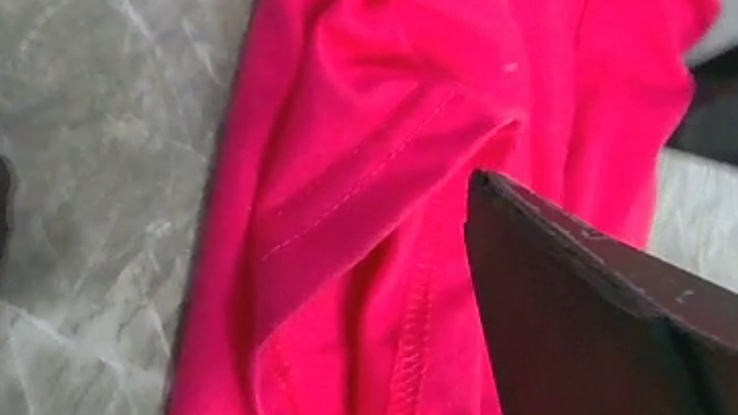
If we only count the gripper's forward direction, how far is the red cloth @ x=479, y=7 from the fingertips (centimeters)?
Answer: About 6.5 cm
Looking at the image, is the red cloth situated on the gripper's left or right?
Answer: Right
